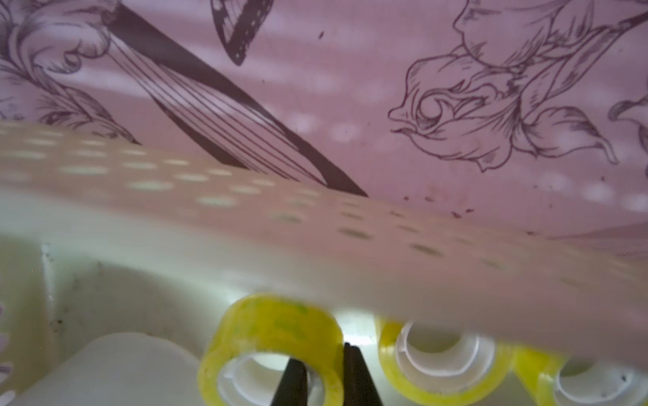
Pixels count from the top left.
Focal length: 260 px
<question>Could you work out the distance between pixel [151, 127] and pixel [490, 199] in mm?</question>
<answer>approx. 139 millimeters</answer>
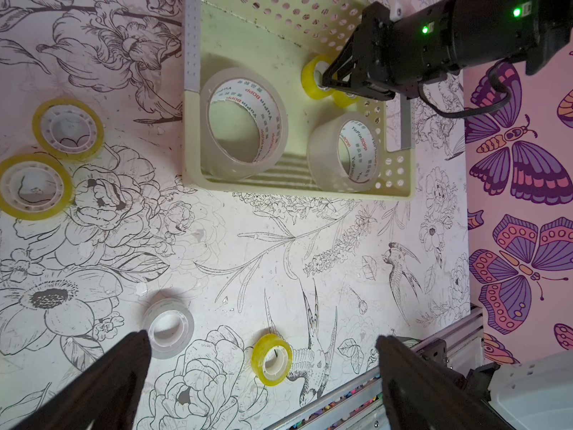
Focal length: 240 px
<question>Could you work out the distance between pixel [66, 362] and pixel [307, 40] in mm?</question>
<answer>approx. 413 millimeters</answer>
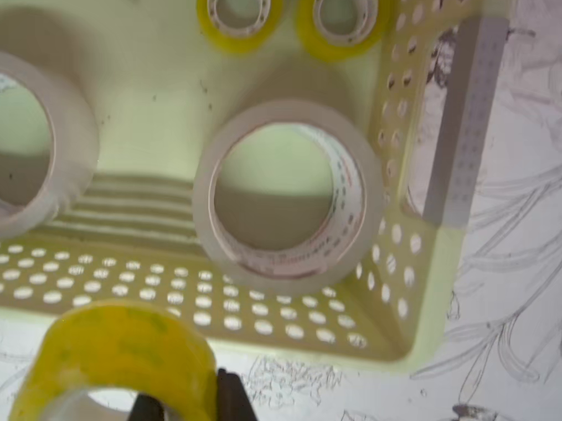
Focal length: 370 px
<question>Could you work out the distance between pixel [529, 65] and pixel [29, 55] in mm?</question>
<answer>approx. 306 millimeters</answer>
